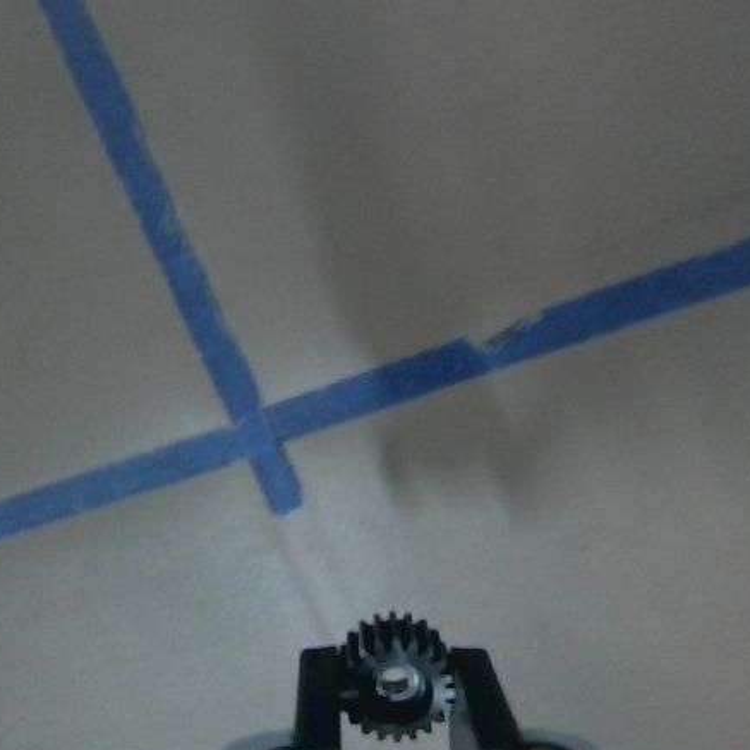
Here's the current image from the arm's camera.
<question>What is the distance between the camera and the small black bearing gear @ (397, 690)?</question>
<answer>The distance from the camera to the small black bearing gear @ (397, 690) is 15 cm.</answer>
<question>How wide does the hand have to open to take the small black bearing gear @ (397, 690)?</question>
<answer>Side to side, the width of the small black bearing gear @ (397, 690) is about 2 cm.</answer>
